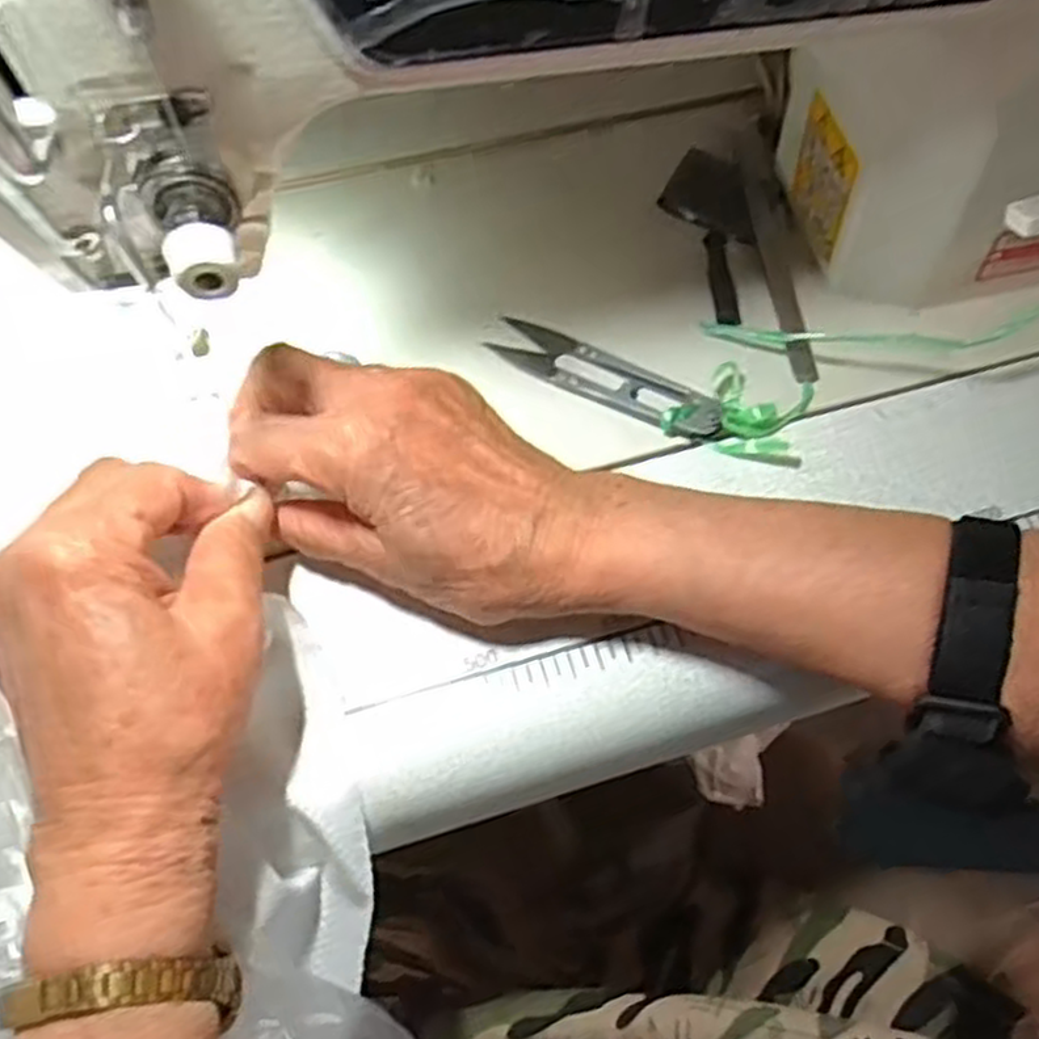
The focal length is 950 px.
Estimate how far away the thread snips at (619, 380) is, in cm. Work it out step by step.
Opposite edges: (493, 342), (719, 439)
Actual size ≈ 9.8 cm
Size in the image = √((719 - 493)² + (439 - 342)²) = 246 px
Depth = focal length × actual size / size in the image = 950 × 9.8 / 246 = 37.8 cm
